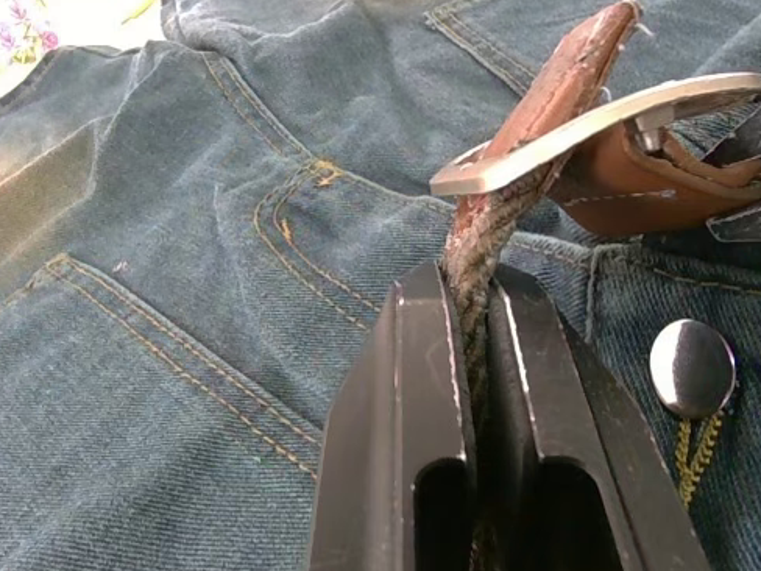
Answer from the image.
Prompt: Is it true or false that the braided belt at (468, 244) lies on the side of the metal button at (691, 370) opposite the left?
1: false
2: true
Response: 1

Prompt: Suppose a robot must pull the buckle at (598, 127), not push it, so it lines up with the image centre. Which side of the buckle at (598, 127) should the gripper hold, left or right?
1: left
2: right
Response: 1

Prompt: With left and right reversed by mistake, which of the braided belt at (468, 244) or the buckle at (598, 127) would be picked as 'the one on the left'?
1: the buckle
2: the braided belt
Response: 1

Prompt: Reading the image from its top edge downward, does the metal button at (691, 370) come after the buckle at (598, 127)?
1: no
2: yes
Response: 2

